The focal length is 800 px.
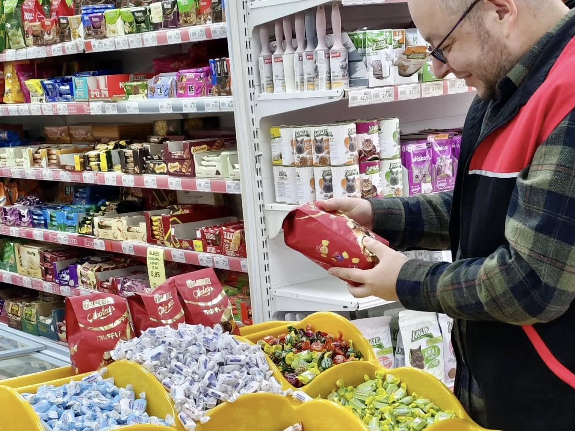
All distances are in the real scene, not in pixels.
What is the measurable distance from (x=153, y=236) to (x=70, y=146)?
0.97 m

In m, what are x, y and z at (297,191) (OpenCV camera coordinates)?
(0.04, -0.09, 3.13)

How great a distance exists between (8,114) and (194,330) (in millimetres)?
3328

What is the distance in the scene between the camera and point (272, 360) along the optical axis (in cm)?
211

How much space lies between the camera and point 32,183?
5.45 meters

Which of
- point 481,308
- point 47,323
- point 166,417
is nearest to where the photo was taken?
point 481,308

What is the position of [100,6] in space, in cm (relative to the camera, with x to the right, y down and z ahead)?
(-95, -107, 407)

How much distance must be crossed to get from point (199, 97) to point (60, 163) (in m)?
1.45

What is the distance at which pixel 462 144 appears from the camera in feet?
5.25

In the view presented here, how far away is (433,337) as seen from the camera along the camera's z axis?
330 cm

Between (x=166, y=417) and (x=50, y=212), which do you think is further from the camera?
(x=50, y=212)

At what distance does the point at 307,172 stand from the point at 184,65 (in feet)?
4.13

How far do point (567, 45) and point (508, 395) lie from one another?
25.9 inches

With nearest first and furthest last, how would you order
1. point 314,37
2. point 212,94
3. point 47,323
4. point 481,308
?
point 481,308
point 314,37
point 212,94
point 47,323

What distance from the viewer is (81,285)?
476 centimetres

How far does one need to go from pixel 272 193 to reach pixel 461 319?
1.75 metres

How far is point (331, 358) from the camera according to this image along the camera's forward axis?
82.8 inches

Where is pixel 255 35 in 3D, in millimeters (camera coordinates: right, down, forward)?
(-125, -715, 3171)

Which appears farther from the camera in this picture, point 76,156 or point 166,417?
point 76,156

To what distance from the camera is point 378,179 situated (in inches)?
118

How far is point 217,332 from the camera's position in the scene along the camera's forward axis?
6.87ft

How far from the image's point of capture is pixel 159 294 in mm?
2288
